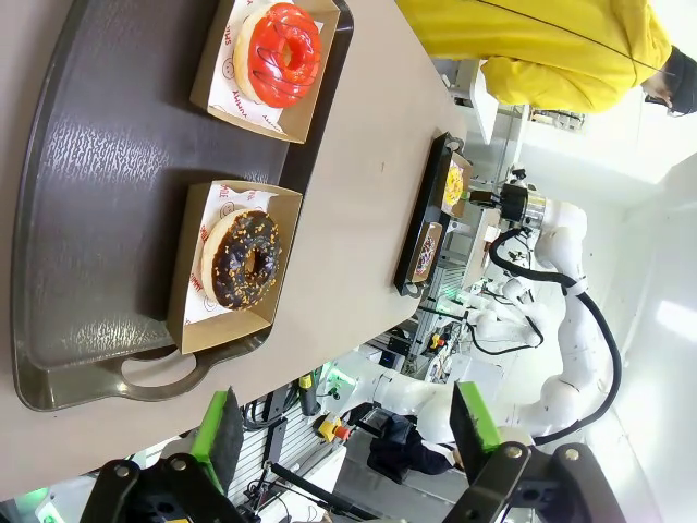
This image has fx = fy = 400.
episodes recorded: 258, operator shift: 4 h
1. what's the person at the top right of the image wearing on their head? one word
Cap
2. What depth would a depth sensor at the camera report for pixel 76,144, in inches? Roughly is fine. Tell me briefly.
About 8 inches.
3. Estimate the distance between the camera and pixel 344,409. Use inches. Roughly is fine. Tell me briefly.
Around 44 inches.
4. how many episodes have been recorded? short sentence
258 episodes have been recorded.
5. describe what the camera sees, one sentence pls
A sideways view of a table with a dark tray of boxed donuts in front of the gripper, with white robot arms, another tray of donuts and a person in yellow in the background.
6. Give an estimate of the distance between pixel 418,45 and the boxed red-iced donut @ 281,53. Use inches. Roughly is fine. Tell me briefly.
I get 17 inches.
7. Depth reading at the boxed red-iced donut @ 281,53, in inches? Roughly is fine. Tell me briefly.
11 inches or so.
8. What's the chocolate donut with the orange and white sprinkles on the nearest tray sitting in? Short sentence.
It's sitting in a paper-lined cardboard box.
